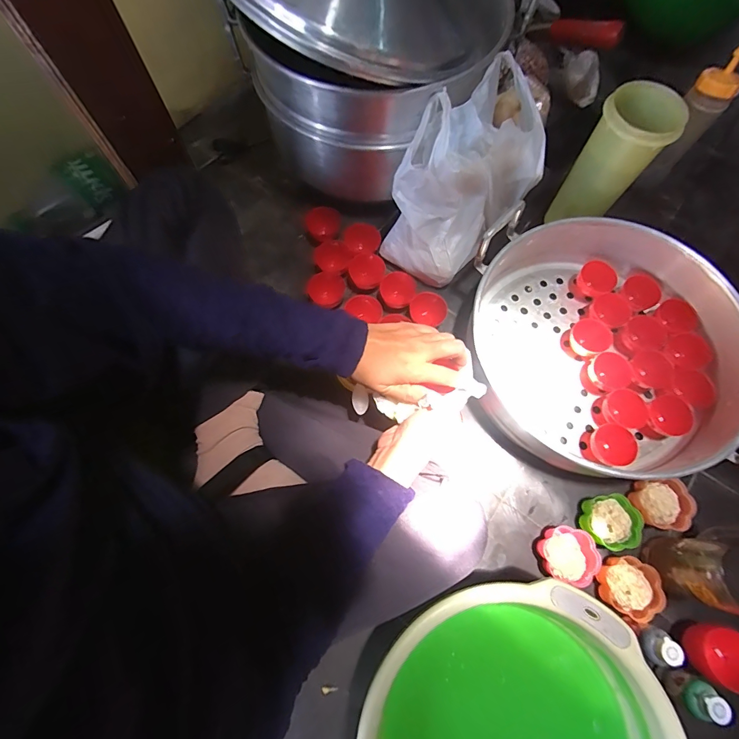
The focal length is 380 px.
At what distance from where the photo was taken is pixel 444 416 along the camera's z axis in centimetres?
38.5

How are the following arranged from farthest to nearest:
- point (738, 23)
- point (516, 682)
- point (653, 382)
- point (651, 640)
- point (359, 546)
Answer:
point (738, 23) → point (653, 382) → point (516, 682) → point (651, 640) → point (359, 546)

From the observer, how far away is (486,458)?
0.543 metres

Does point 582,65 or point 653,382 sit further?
point 582,65

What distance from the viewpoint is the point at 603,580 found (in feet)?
1.586

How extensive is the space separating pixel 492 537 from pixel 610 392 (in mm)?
268

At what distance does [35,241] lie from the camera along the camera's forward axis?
26.1 cm

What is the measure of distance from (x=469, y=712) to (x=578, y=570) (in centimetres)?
21.8

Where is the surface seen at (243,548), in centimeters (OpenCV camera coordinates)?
(-11.0, 15.7, 33.6)

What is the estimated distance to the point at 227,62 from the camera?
2.163 feet

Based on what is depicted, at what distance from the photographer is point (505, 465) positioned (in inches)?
21.32

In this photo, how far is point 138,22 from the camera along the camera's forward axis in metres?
0.585

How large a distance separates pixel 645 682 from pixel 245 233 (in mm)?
775

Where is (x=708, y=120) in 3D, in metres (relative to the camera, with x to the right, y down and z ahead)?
(0.500, -0.367, 0.567)

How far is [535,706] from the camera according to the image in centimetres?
45.7

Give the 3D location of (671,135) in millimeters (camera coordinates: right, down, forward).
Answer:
(370, -287, 471)

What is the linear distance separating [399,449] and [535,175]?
0.438m

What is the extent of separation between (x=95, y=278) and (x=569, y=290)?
2.061 ft

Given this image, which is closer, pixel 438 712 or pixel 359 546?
pixel 359 546

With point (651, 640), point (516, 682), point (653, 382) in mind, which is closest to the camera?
point (651, 640)

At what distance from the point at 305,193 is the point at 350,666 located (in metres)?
0.712

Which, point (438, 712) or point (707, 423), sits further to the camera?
point (707, 423)

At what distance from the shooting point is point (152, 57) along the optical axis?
61.8 cm
